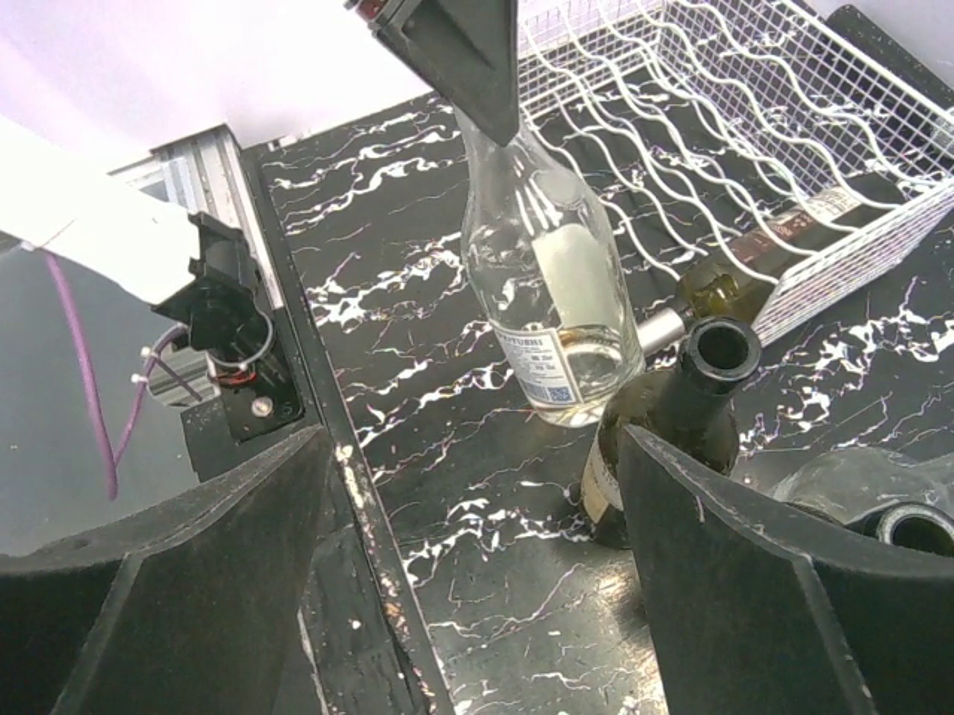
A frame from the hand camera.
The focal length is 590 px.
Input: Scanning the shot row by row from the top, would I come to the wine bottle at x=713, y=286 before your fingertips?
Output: yes
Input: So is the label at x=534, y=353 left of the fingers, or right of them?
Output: right
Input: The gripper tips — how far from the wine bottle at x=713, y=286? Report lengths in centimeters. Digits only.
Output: 40.8
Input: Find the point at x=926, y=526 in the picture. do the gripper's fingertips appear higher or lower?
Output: higher
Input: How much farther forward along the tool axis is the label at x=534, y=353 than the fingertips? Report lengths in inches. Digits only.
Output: 6.1
